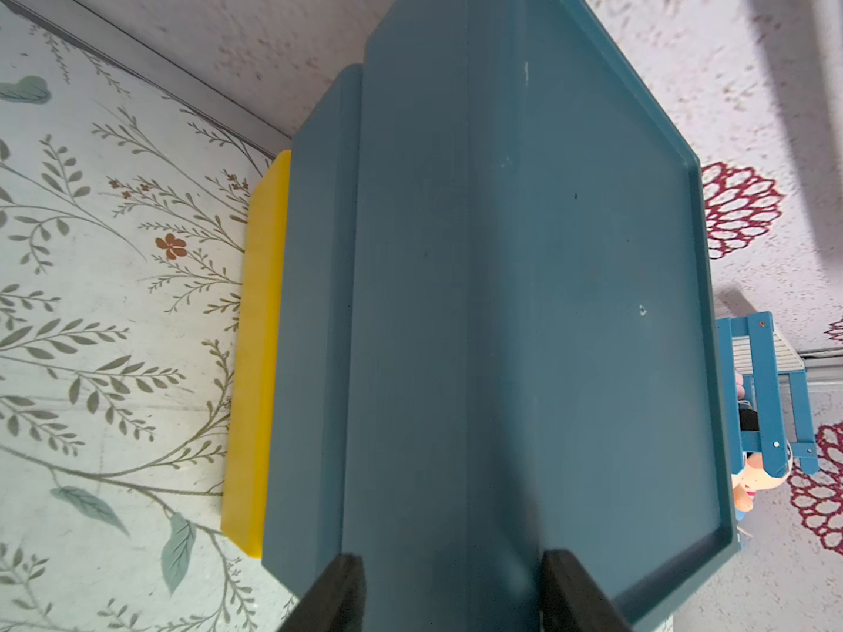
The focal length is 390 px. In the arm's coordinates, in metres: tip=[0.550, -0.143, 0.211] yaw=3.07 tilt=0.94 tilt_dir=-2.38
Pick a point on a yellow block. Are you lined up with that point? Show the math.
Yellow block: pixel (248, 429)
Going straight down, the gripper lands at: (461, 571)
Gap right in the image ≈ -0.009 m
Gap up in the image ≈ 0.030 m
Image right, in the arm's axes = (cos(yaw), sin(yaw)) = (cos(3.07), sin(3.07)) = (-0.997, 0.072)
Image up, in the arm's axes = (-sin(yaw), cos(yaw)) = (-0.072, -0.997)
Move = gap right · image right + gap up · image up = -0.009 · (-0.997, 0.072) + 0.030 · (-0.072, -0.997) = (0.007, -0.031) m
New position = tip + move = (0.550, -0.143) + (0.007, -0.031) = (0.557, -0.174) m
Distance to move = √(0.007² + (-0.031)²) = 0.032 m
Lined up (within 0.02 m)? 0.032 ≥ 0.02, so no
